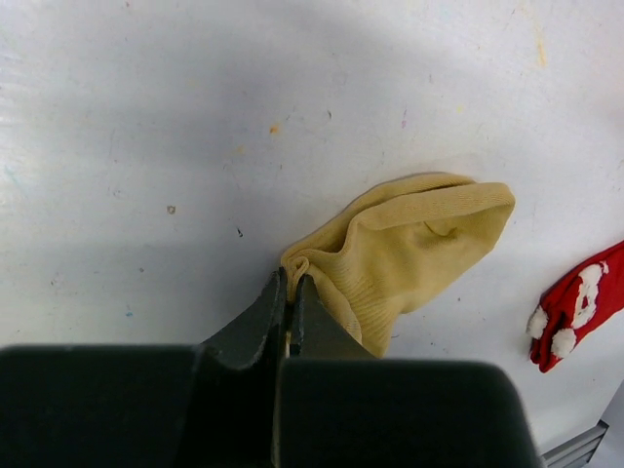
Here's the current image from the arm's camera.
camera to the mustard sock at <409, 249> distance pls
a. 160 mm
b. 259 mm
a. 160 mm
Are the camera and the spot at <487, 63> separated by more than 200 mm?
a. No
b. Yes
a. No
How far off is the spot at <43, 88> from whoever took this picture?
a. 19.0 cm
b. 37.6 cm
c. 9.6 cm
c. 9.6 cm
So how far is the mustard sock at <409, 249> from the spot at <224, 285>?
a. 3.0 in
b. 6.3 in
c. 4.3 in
a. 3.0 in
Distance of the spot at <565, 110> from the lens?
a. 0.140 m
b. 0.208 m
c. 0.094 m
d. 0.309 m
b. 0.208 m
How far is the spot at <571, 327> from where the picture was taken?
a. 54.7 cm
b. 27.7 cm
b. 27.7 cm
